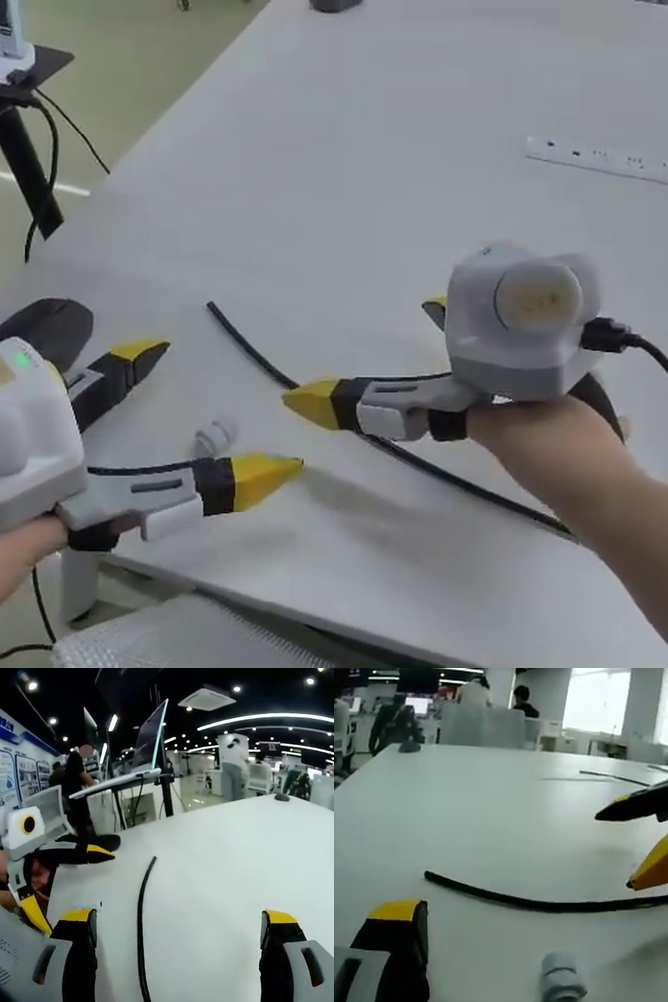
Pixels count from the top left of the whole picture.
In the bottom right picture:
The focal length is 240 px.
**Question:** Order the gland near <563, 983> and point <508, 820> by distance to the camera: which is closest?
**Answer:** gland near <563, 983>

**Question:** Along the viewing direction, how far away is point <635, 843> (mm)? A rough figure will do. Digits only.
**Answer:** 292

**Question:** Does point <478, 736> or point <443, 986> sit farther from the camera?
**Answer:** point <478, 736>

**Question:** quick q: point <606, 901> under 400 mm from the cam? Write 1 for yes and 0 for no.
**Answer:** 1

**Question:** Out of point <592, 690> and point <499, 744>, which one is the farther away?
**Answer:** point <592, 690>

**Question:** how far between the gland near <563, 983> and point <443, 986>
(Unit: mm) A rough figure will do. Digits only.
**Answer:** 68

